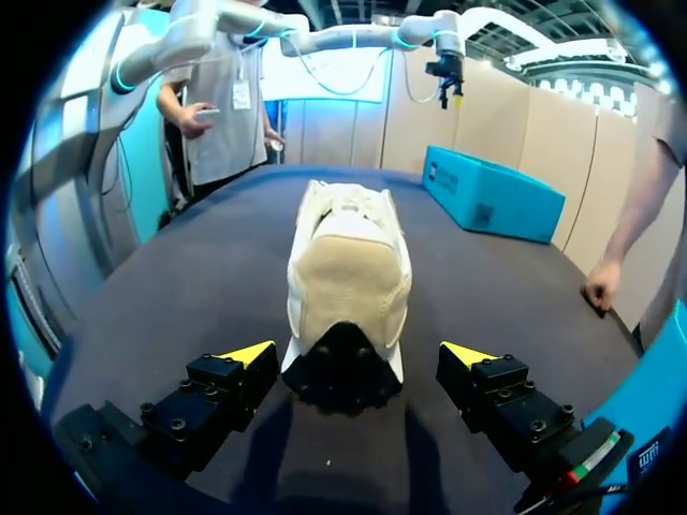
### farther from camera: the point at (420, 147) than the point at (505, 240)? Return JSON.
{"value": true}

### farther from camera: the point at (337, 138) than the point at (234, 145)? Return JSON.
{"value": true}

### farther from camera: the point at (173, 277) than the point at (400, 86)? Return JSON.
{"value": false}

